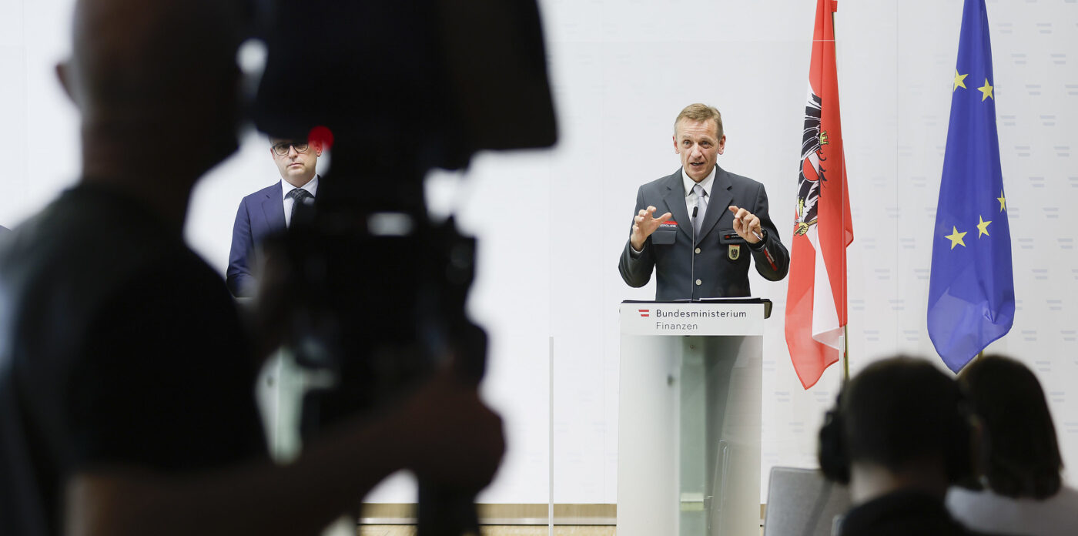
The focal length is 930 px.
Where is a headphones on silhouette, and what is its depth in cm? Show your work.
Location: (951, 449)
Edge pixels: (819, 446), (972, 443)
Apparent span = sqrt((972 - 819)^2 + (446 - 443)^2) = 153 px
Real span ≈ 23.3 cm
Depth = focal length * real span / apparent span = 930 * 23.3 / 153 = 141.6 cm
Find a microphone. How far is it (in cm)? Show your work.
Location: (693, 256)
Edge pixels: (691, 300), (694, 206)
Apparent span = sqrt((694 - 691)^2 + (300 - 206)^2) = 94 px
Real span ≈ 27.4 cm
Depth = focal length * real span / apparent span = 930 * 27.4 / 94 = 271.1 cm
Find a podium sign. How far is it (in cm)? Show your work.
Location: (691, 319)
Edge pixels: (621, 318), (762, 319)
Apparent span = sqrt((762 - 621)^2 + (319 - 318)^2) = 141 px
Real span ≈ 42.6 cm
Depth = focal length * real span / apparent span = 930 * 42.6 / 141 = 281.0 cm
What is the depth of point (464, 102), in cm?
129.1
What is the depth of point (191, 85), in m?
1.244
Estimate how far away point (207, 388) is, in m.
1.198
